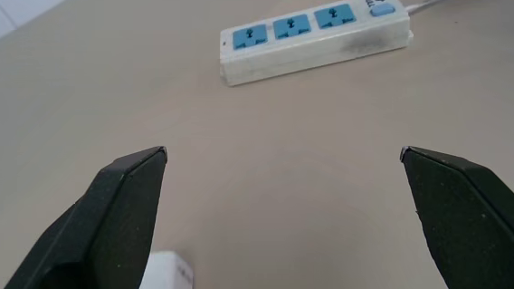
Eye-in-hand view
The distance between the camera and the blue switch at (380, 9) comes out to 315 mm.
The power strip at (368, 24) is at a depth of 312 mm.
The object referred to as the power strip at (368, 24) is roughly 169 mm long.
